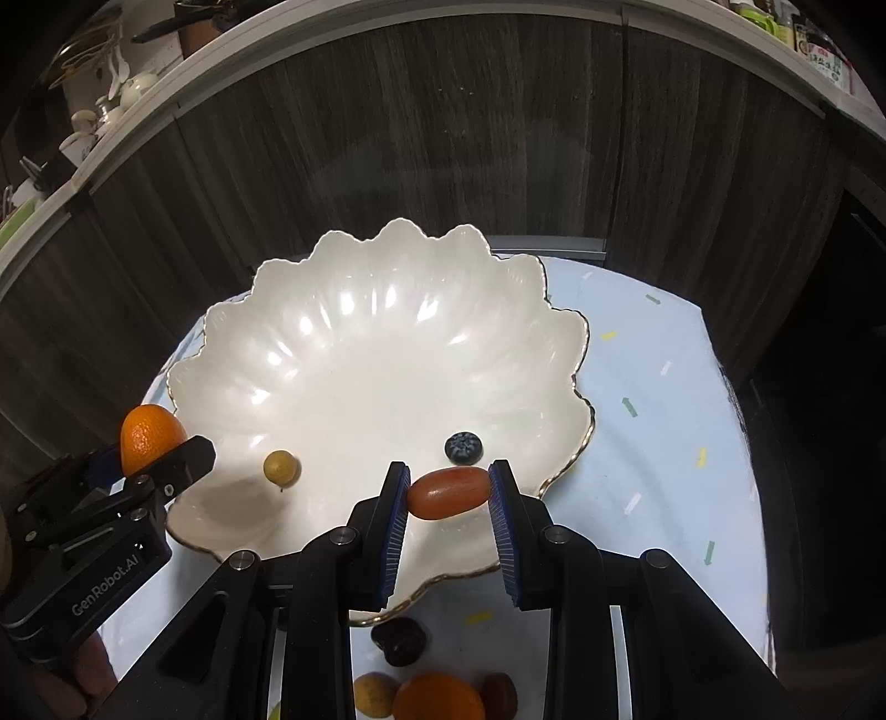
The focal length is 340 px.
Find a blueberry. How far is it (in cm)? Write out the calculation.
Location: (464, 447)
Endpoints: (444, 449), (482, 448)
Apparent span = √((482 - 444)² + (449 - 448)²) = 38 px
True span ≈ 2.2 cm
Distance from the camera = focal length · true span / apparent span = 340 · 2.2 / 38 = 19.7 cm
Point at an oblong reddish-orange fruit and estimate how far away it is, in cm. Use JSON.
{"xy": [449, 492], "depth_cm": 11.1}
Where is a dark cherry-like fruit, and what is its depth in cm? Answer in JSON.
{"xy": [399, 641], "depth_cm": 13.2}
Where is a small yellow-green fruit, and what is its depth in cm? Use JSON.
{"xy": [281, 467], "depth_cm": 19.7}
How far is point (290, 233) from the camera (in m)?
0.452
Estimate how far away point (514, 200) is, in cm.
39.3
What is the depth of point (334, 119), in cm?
30.9
